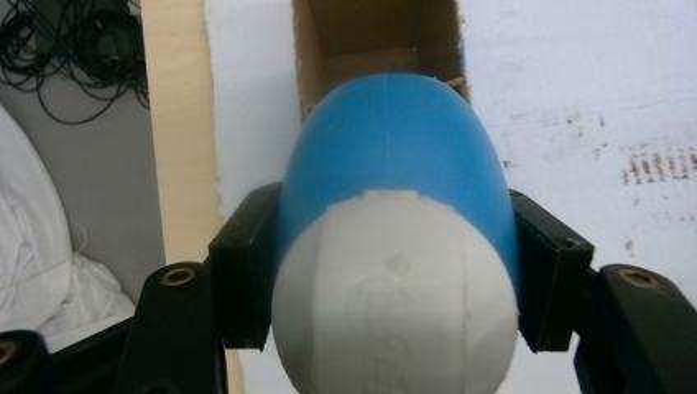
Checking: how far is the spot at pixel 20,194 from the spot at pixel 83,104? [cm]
34.0 cm.
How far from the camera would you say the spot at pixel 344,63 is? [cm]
37.2 cm.
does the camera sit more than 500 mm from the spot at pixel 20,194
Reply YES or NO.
YES.
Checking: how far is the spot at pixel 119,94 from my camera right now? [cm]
112.7 cm.
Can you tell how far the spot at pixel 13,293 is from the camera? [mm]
1072 mm.
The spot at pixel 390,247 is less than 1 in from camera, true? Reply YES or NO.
NO.
